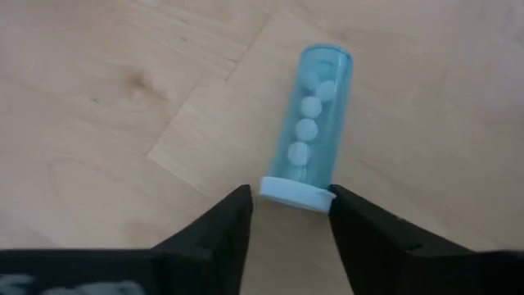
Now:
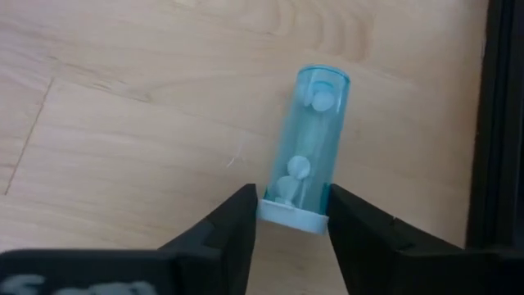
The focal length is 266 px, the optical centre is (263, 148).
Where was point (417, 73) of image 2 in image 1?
out of view
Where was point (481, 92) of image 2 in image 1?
out of view
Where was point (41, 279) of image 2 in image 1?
on the gripper
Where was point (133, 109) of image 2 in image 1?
hidden
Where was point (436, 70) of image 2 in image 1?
out of view
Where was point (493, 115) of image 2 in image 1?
out of view
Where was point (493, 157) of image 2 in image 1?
out of view
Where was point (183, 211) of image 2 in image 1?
[356, 149]
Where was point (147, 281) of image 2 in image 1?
on the gripper
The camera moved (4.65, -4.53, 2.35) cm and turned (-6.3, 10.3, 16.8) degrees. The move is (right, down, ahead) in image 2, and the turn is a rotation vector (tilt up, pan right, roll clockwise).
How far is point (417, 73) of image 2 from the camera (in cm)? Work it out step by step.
In image 1: out of view, so can't triangulate
Depth by eye ≈ 12.7 cm
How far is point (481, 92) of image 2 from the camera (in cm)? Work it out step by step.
In image 1: out of view, so can't triangulate
Depth by eye ≈ 13.2 cm
